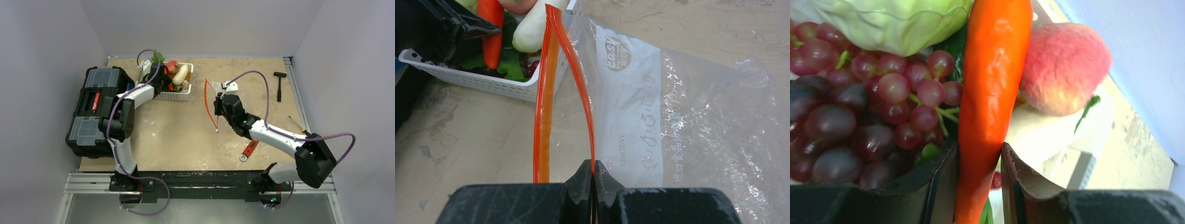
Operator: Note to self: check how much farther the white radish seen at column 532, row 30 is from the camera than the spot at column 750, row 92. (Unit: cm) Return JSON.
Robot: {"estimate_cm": 4.4}
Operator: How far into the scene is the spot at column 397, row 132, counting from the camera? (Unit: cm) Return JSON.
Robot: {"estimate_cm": 39.8}
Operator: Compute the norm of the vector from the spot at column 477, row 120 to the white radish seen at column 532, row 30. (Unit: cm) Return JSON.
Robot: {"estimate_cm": 19.3}
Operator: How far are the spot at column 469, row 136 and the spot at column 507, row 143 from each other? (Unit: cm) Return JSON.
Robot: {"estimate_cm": 8.0}
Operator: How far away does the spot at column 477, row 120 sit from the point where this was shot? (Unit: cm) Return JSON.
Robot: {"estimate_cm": 37.1}
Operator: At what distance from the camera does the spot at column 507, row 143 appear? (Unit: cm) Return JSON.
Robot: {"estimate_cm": 33.8}
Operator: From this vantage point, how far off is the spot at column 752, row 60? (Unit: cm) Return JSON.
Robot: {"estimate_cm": 31.0}
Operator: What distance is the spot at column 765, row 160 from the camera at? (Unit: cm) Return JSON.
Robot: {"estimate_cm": 25.3}
